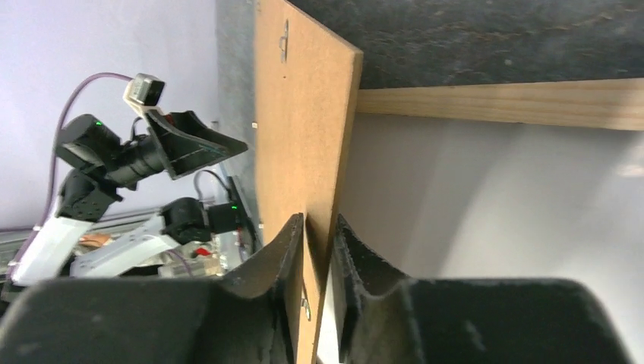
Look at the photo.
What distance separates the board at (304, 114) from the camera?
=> About 0.152m
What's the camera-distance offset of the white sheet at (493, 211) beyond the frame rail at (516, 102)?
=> About 0.039m
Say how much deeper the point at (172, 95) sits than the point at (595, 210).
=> About 0.670m
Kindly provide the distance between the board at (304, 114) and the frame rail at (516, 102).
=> About 0.087m
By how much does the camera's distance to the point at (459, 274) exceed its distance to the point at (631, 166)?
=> About 0.079m
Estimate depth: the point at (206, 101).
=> About 0.842m
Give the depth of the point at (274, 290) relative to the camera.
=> About 0.065m
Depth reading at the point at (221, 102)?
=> About 0.733m
